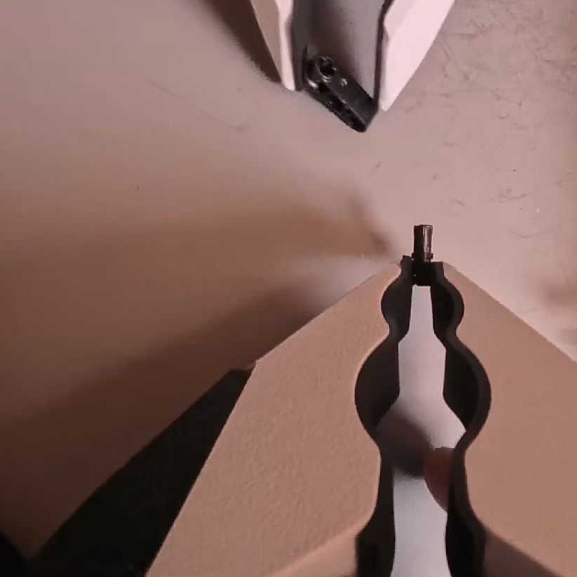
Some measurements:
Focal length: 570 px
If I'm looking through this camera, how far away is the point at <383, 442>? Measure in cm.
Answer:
It's 15.0 cm away.
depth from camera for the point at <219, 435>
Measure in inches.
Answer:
Close to 3.4 in.
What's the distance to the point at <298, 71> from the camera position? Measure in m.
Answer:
Estimated at 0.162 m.
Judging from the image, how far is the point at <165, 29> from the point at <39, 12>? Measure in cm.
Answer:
My estimate is 3.1 cm.
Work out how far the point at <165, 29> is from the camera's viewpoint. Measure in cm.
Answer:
Somewhere near 17.7 cm.
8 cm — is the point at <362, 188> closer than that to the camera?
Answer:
nope
